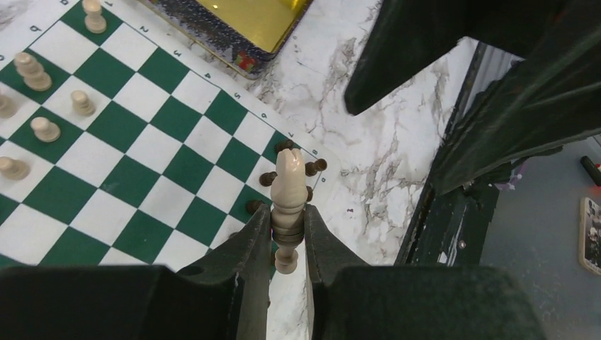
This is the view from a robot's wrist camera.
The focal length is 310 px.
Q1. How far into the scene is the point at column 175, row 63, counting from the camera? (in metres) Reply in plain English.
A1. Maybe 0.316 m.

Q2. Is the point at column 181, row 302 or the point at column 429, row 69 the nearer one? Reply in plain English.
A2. That would be the point at column 181, row 302.

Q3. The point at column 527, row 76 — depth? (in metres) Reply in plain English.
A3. Somewhere near 0.090 m.

